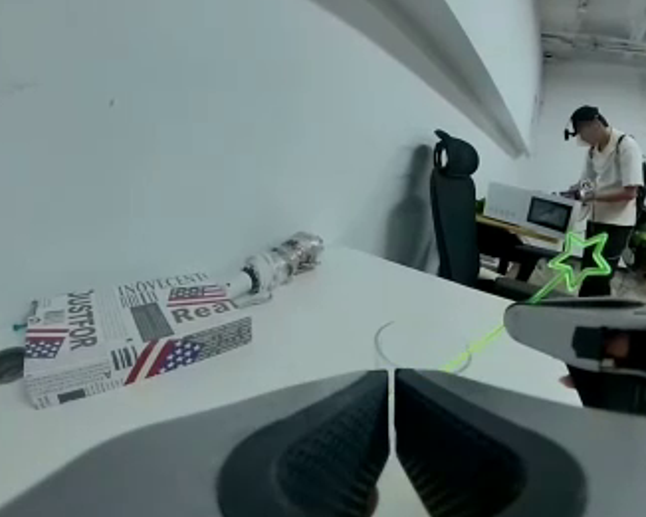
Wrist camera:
**Question:** What is the distance between the camera and the spot at pixel column 349, row 159?
A: 77.6cm B: 163.7cm
**Answer:** A

**Question:** Quick one: the spot at pixel column 333, row 44 or the spot at pixel column 248, row 290, which is farther out from the camera?
A: the spot at pixel column 333, row 44 B: the spot at pixel column 248, row 290
**Answer:** A

**Question:** Work out how far the spot at pixel column 228, row 341 is from the camera's viewpoint.
A: 75.1cm B: 18.5cm C: 9.2cm D: 37.2cm
**Answer:** D

**Question:** Depth of the spot at pixel column 371, row 468 from the viewer?
A: 13.8cm B: 9.6cm
**Answer:** B

